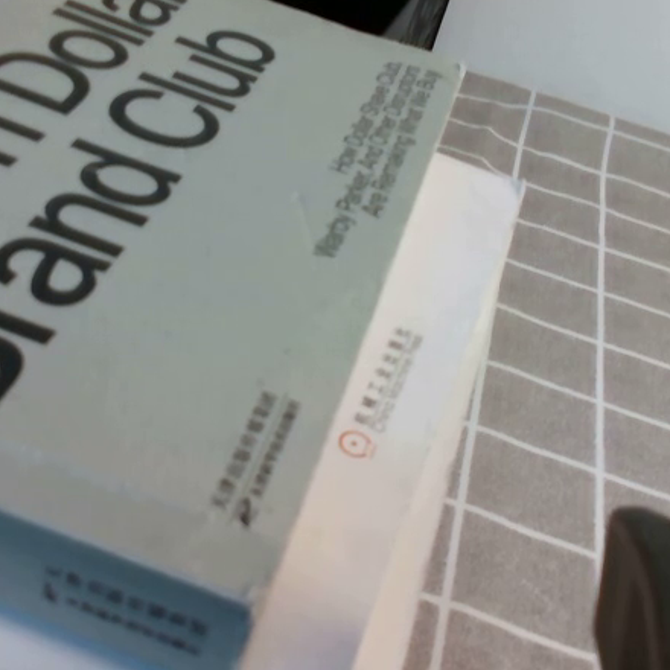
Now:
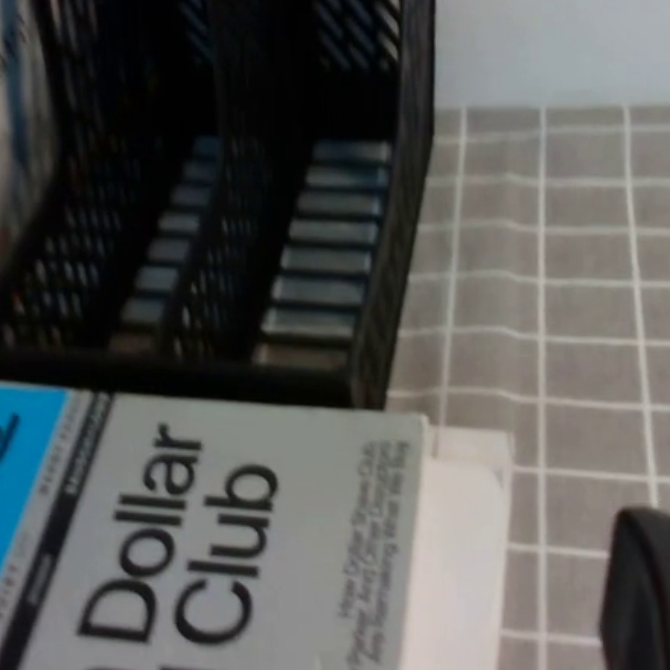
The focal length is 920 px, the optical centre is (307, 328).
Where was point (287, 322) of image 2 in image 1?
hidden
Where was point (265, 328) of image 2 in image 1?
hidden
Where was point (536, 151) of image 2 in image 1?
[520, 120]
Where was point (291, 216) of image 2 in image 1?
hidden
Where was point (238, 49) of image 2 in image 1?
out of view
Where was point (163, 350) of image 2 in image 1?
hidden
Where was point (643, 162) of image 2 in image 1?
[620, 158]
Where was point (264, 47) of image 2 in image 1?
out of view
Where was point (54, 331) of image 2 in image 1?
out of view
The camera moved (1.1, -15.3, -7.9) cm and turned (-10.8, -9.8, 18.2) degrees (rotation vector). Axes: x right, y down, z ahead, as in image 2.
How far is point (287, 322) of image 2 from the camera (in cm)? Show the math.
Match in image 1: hidden, so can't triangulate
Estimated depth ≈ 48.8 cm
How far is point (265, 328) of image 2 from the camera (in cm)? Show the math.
Match in image 1: hidden, so can't triangulate
Estimated depth ≈ 48.5 cm
